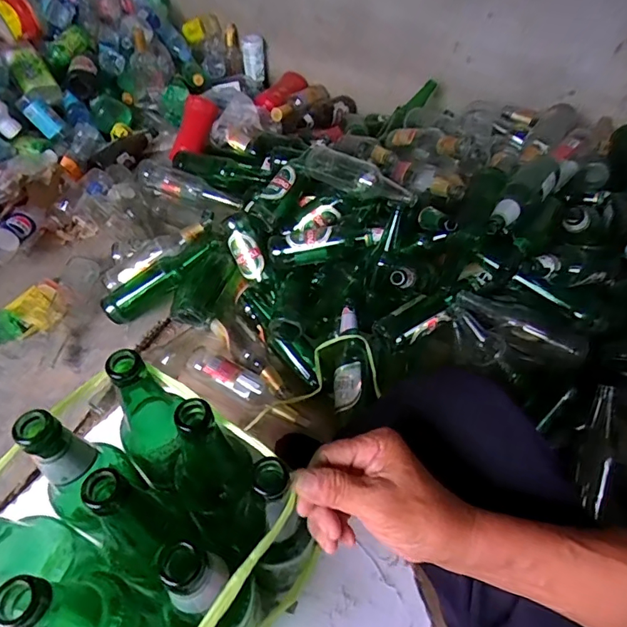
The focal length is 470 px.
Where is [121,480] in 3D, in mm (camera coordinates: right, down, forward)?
(-126, 110, 309)

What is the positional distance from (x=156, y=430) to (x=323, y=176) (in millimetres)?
692

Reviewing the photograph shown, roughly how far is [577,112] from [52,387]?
4.109ft

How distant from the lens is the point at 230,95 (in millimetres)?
1287

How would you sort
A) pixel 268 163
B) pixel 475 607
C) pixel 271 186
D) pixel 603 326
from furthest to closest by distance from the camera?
1. pixel 268 163
2. pixel 271 186
3. pixel 603 326
4. pixel 475 607

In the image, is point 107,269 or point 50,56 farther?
point 50,56

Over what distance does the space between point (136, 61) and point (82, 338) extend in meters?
0.769

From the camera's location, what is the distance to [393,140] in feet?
3.321

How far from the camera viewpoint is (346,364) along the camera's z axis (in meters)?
0.855

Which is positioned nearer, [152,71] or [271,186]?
[271,186]

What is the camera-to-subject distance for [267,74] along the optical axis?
1411 millimetres

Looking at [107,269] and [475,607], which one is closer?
[475,607]

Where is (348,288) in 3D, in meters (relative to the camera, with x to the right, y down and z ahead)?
(0.072, -0.053, 0.978)

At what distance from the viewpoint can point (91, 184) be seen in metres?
1.166

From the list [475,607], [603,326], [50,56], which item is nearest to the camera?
[475,607]

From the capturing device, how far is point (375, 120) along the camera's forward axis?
4.296 ft

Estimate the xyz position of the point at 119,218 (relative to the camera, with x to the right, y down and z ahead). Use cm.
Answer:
(-42.7, -20.8, 103.2)

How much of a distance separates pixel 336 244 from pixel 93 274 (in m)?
0.526

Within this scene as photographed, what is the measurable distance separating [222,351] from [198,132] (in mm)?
684

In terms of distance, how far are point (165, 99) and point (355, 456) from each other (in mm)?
1268

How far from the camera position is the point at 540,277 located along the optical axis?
0.736 metres

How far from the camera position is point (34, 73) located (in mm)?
1180

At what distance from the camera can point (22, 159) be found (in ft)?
3.607
